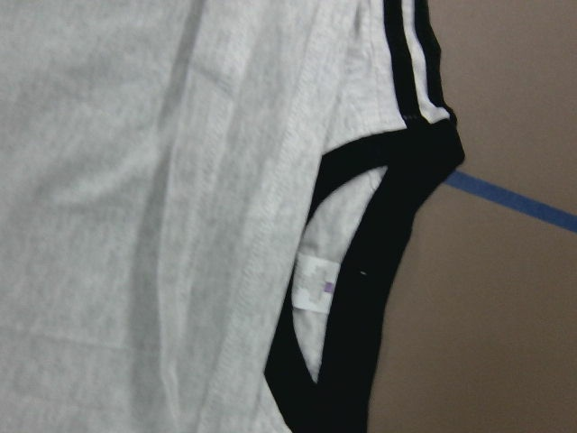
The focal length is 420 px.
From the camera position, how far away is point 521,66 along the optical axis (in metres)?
0.250

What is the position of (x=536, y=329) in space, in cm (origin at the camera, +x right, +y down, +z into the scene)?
(13.9, 6.5, 23.5)

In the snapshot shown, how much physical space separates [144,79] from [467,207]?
18.1cm

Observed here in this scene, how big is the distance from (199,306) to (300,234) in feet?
0.192

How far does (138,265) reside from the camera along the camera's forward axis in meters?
0.187

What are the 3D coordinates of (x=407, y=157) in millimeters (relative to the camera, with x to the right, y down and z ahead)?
(64, -31, 224)

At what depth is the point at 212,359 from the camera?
0.626 feet

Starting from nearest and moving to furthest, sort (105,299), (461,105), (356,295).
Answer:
(105,299) < (356,295) < (461,105)

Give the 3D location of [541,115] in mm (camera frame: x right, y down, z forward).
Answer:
(151, -60, 250)

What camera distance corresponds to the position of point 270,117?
209mm

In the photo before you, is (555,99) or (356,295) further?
(555,99)

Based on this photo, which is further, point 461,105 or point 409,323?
point 461,105

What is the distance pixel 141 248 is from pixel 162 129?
5.6cm

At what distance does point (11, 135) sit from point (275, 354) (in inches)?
6.04

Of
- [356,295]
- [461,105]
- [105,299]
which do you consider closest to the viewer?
[105,299]

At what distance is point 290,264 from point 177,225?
2.23 inches

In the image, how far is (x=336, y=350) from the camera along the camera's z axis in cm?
20.5

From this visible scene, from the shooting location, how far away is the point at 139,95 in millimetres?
195

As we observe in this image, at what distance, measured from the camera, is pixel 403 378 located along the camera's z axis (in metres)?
0.214

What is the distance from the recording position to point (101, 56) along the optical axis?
0.633 ft

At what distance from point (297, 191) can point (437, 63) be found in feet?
0.365

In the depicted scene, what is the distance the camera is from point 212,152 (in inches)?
7.88

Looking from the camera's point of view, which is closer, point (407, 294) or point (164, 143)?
point (164, 143)
